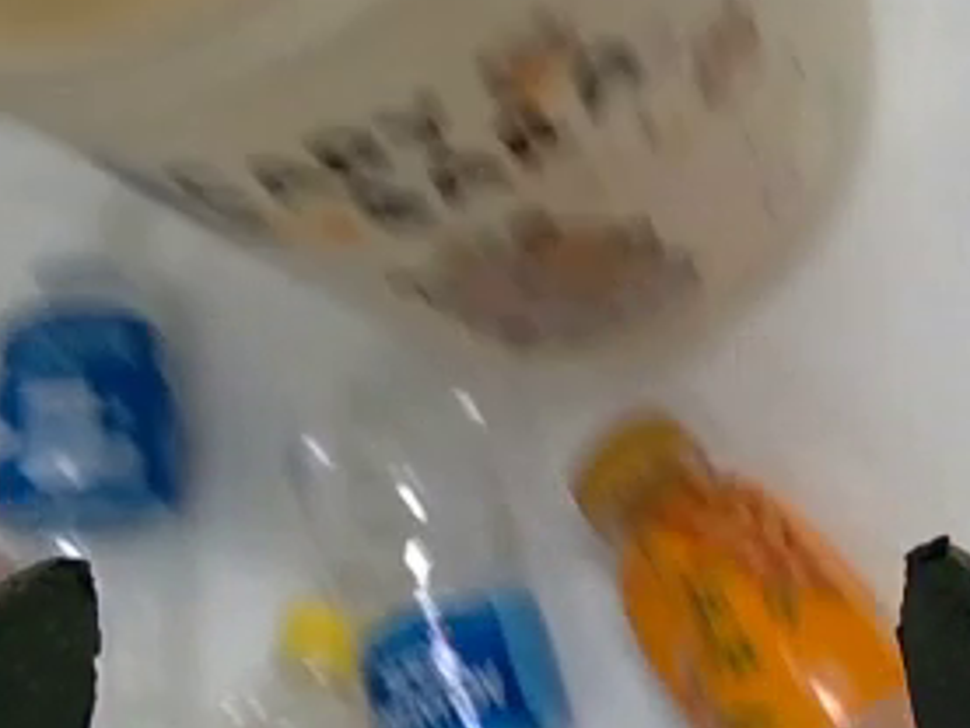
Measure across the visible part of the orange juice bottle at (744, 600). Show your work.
True span ≈ 5.7 cm
Endpoints: (653, 663), (827, 544)
Span in the image = √((827 - 653)² + (663 - 544)²) = 211 px
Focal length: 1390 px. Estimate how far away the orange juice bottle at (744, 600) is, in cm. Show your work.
Distance from the camera = focal length × true span / span in the image = 1390 × 5.7 / 211 = 37.5 cm
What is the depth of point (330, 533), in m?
0.476
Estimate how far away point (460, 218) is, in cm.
33.9
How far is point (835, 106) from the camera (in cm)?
40.9
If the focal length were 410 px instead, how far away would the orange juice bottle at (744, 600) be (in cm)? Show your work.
Distance from the camera = focal length × true span / span in the image = 410 × 5.7 / 211 = 11.1 cm
